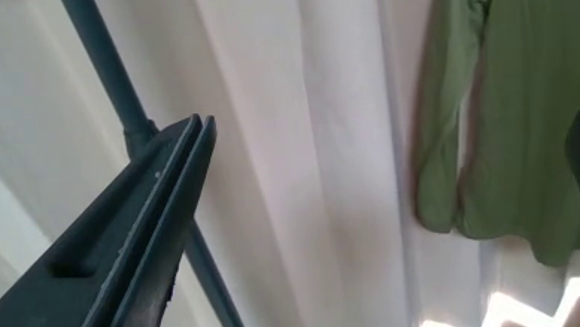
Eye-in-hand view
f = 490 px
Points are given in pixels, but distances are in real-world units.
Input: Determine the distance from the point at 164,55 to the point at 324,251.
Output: around 0.43 m
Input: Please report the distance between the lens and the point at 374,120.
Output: around 0.57 m
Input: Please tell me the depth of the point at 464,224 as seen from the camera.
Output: around 0.72 m
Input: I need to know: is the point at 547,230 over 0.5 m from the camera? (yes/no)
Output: yes
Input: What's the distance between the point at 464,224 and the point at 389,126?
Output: around 0.25 m
